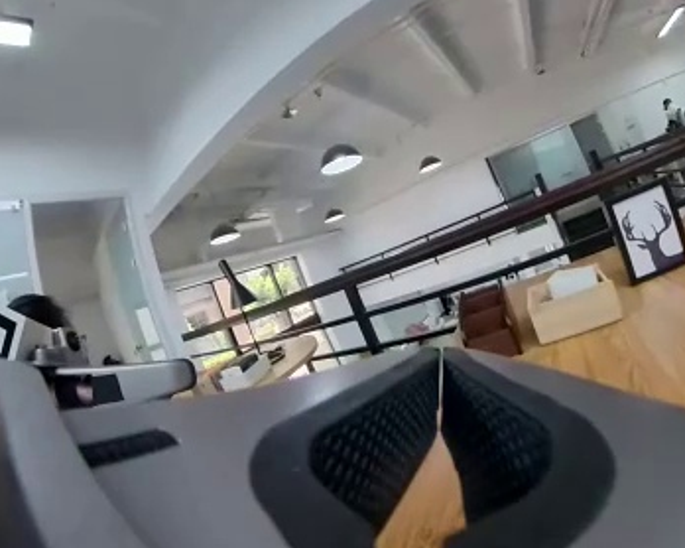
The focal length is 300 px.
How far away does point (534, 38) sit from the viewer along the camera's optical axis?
10.774 feet

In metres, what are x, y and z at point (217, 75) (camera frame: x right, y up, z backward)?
(-0.994, 1.346, -1.895)

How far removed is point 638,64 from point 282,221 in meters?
8.28

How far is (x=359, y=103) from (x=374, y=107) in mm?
369

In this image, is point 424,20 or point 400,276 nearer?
point 424,20

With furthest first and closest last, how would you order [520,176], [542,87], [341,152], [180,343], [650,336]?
[520,176], [542,87], [341,152], [180,343], [650,336]

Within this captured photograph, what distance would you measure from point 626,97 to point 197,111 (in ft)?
23.39

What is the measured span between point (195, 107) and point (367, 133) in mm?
4330

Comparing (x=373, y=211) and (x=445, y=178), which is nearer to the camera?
(x=445, y=178)

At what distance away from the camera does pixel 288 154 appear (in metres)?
5.76

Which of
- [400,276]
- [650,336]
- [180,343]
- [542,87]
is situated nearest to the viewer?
[650,336]

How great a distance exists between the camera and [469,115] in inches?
222.76

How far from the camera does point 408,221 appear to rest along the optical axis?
292.00 inches

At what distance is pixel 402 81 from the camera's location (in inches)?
173.83

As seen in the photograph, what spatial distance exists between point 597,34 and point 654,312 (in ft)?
19.71

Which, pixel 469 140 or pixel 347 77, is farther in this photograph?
pixel 469 140

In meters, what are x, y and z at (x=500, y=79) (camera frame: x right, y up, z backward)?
(3.229, 4.142, -4.832)

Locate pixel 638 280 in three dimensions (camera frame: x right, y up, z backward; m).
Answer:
(0.605, -0.051, -0.433)

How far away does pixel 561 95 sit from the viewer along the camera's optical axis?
4313mm

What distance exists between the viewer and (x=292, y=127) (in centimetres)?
475.7

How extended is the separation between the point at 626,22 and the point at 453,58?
3.51m

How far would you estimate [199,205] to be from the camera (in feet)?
19.72

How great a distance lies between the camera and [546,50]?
11.898 ft
